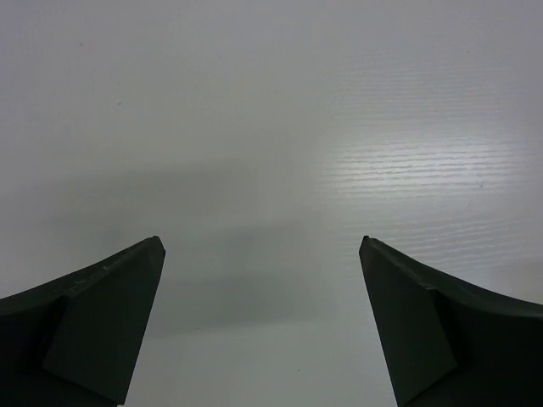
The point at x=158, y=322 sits 257 mm from the camera.
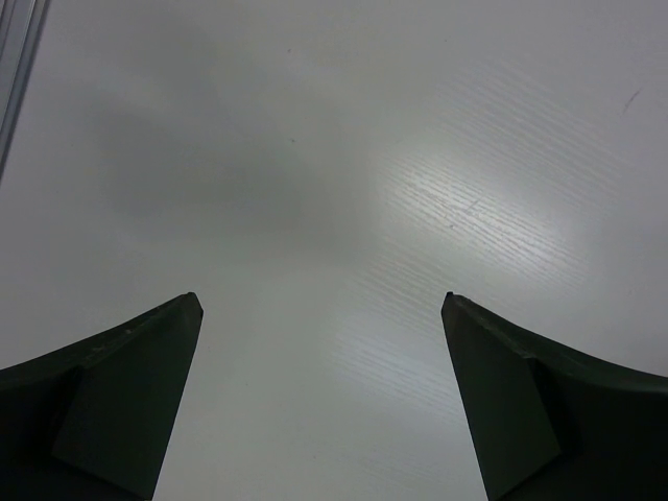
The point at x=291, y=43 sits 242 mm from the camera.
